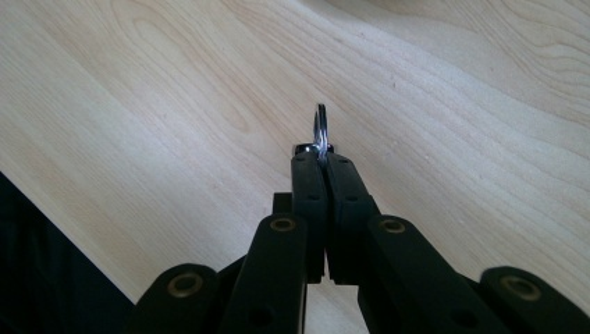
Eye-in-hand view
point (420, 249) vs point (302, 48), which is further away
point (302, 48)
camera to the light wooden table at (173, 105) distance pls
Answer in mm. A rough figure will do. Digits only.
193
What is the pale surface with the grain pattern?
A wooden tabletop
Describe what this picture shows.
Black gripper fingers reach in from the bottom of the picture and come together around a small, shiny metal item with a ring-like shape. Beneath them is a pale surface with a wood grain pattern. The area past its edge at the lower left is very dark.
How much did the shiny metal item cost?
The photo doesn't show its price, so I can't tell.
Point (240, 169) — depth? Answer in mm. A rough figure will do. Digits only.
189
